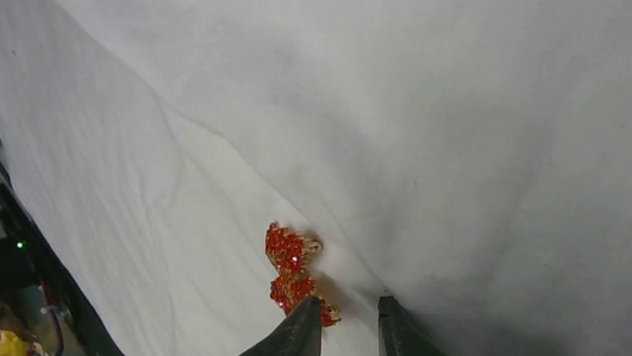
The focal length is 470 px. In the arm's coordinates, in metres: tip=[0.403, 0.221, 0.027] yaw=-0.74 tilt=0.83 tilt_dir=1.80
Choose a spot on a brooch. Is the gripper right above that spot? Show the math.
Brooch: at (292, 272)
Going straight down, the gripper lands at: (359, 301)
Gap right in the image ~ -0.025 m
Gap up in the image ~ 0.004 m
Image right, in the arm's axes = (cos(yaw), sin(yaw)) = (cos(-0.74), sin(-0.74)) = (0.738, -0.674)
Image up, in the arm's axes = (-sin(yaw), cos(yaw)) = (0.674, 0.738)
Move = gap right * image right + gap up * image up = -0.025 * (0.738, -0.674) + 0.004 * (0.674, 0.738) = (-0.016, 0.020) m
Target = tip + move = (0.403, 0.221) + (-0.016, 0.020) = (0.387, 0.241) m
Distance to move = sqrt((-0.016)**2 + 0.020**2) = 0.026 m
Lined up (within 0.02 m)? 0.026 >= 0.02, so no
